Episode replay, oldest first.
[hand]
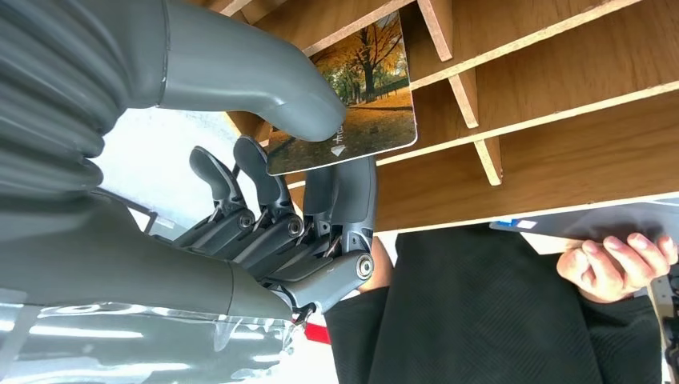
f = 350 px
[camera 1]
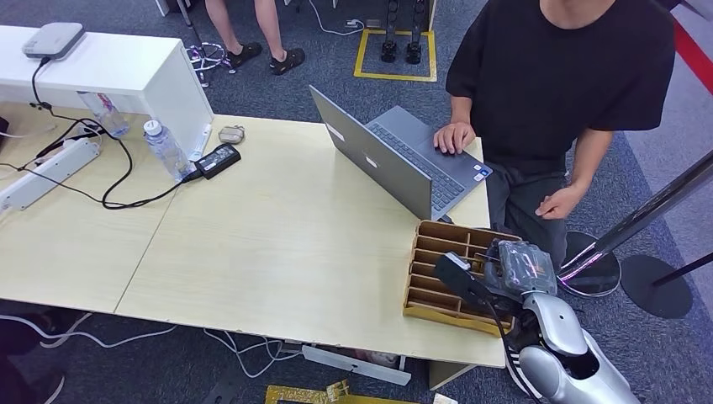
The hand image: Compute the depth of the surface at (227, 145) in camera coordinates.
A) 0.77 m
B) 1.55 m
B
